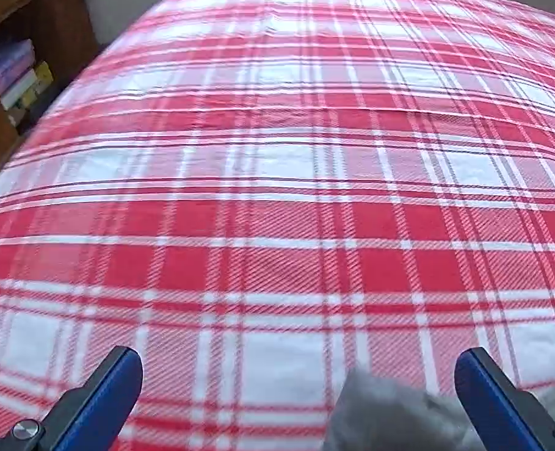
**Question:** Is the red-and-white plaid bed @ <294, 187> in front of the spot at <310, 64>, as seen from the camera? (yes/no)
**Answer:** yes

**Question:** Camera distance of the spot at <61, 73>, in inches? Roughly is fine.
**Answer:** Looks like 58 inches.

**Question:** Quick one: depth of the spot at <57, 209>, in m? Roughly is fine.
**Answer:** Depth: 0.27 metres.

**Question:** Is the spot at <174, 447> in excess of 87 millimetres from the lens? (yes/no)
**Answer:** yes

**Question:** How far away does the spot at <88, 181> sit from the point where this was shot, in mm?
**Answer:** About 289 millimetres from the camera.

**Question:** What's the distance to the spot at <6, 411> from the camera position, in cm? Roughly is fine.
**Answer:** Close to 16 centimetres.

